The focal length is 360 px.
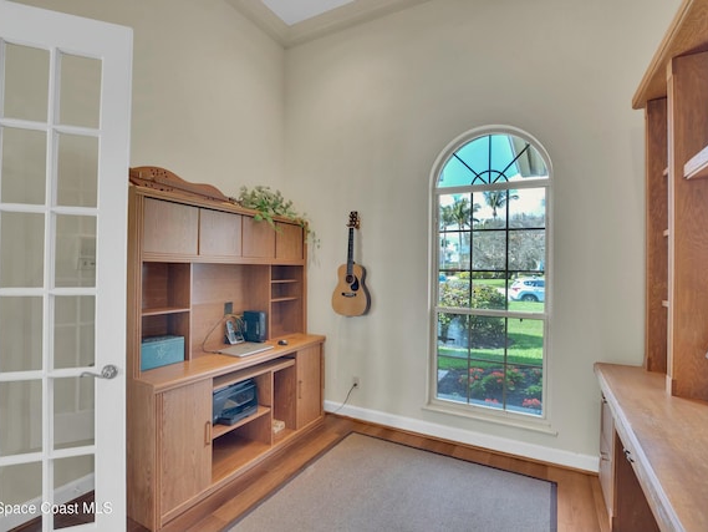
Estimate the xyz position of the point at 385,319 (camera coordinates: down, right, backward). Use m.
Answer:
(0.46, 0.26, -3.09)

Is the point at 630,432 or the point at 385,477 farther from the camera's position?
the point at 385,477

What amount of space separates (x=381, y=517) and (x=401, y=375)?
3.87 ft

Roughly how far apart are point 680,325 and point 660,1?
2067 mm

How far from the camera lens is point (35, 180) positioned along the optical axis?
1542 millimetres

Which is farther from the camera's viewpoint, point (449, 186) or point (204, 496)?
point (449, 186)

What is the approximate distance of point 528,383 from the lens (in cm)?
268

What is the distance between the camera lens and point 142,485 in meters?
1.83

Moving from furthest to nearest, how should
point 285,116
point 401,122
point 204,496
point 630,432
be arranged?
point 285,116
point 401,122
point 204,496
point 630,432

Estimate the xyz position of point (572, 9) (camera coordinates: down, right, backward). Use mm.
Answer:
(-1742, 1485, -2476)

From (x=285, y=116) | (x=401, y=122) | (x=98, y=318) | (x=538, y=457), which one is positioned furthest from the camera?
(x=285, y=116)

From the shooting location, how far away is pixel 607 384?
6.03ft

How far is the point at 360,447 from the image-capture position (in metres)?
2.71

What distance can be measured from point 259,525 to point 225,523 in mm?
184

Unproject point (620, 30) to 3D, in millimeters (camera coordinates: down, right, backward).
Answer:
(-1515, 1712, -2356)

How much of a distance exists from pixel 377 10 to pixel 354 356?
3022mm

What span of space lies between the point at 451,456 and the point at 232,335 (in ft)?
6.12

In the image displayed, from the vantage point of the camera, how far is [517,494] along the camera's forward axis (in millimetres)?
2185

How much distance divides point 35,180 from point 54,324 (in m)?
0.64

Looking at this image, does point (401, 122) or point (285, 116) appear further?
point (285, 116)

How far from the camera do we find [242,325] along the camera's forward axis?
292 centimetres

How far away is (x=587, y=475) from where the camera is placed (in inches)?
94.5

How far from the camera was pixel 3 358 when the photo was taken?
1.48 m
